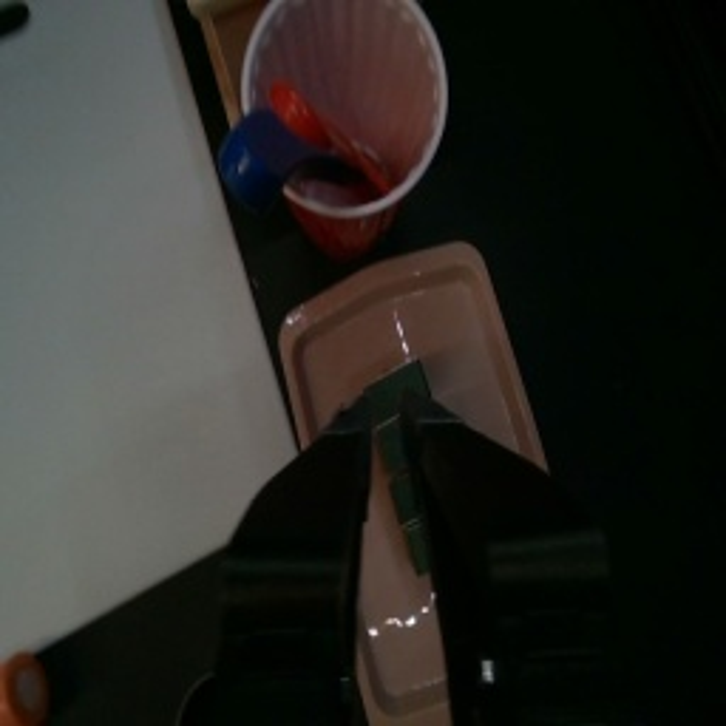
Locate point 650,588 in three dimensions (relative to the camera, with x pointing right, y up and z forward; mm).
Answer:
(189, -112, 291)

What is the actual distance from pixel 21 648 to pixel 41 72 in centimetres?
28.3

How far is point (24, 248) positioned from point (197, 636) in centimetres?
22.1

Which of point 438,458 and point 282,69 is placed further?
point 282,69

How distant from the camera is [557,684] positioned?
6.4 centimetres

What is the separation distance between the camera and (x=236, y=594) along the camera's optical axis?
0.229 feet

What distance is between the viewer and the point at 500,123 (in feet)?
1.06

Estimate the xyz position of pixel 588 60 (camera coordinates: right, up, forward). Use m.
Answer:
(0.171, 0.174, 0.336)

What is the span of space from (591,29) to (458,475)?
362mm

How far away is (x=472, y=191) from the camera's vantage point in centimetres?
31.7

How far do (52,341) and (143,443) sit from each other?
0.08m

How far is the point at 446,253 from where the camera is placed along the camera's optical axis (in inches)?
11.89

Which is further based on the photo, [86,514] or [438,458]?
[86,514]

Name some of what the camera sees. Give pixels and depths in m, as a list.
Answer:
- tray [421, 321]: 0.302 m

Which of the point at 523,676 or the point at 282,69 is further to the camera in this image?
the point at 282,69

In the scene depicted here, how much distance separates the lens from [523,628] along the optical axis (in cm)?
7.0

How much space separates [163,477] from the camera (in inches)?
10.98

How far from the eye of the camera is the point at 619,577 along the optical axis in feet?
0.95
